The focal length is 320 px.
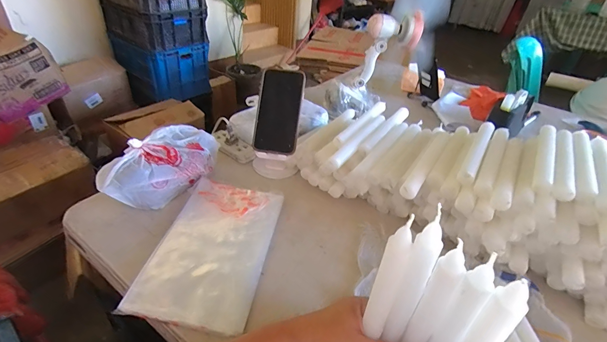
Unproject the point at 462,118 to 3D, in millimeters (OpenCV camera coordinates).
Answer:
(426, -140, 866)

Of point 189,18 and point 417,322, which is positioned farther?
point 189,18

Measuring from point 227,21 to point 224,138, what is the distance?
80.32 inches

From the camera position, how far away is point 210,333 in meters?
0.380

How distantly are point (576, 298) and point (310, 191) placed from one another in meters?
0.423

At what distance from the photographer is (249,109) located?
757 millimetres

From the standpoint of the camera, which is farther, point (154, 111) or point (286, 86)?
point (154, 111)

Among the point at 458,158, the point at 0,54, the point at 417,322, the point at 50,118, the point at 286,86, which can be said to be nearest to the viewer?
the point at 417,322

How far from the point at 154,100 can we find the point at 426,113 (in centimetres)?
149.9

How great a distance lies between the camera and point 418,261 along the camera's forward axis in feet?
0.890

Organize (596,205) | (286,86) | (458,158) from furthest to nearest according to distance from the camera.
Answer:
(286,86)
(458,158)
(596,205)

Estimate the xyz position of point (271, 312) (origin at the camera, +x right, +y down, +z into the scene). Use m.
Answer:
(-0.040, 0.179, 0.408)

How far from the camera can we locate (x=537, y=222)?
0.384 meters

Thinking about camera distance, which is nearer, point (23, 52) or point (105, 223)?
point (105, 223)

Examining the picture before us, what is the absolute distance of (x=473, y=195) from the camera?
415 millimetres

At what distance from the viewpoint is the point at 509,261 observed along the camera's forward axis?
446 mm

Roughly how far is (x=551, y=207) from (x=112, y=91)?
1.947 meters

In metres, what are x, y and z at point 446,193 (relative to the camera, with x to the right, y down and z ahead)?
(0.194, 0.030, 0.438)

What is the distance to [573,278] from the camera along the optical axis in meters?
0.404

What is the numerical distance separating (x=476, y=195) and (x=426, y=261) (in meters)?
0.191

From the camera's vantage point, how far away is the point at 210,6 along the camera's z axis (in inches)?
90.43

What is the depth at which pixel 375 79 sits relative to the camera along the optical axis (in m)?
1.026

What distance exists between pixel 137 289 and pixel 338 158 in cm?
33.3
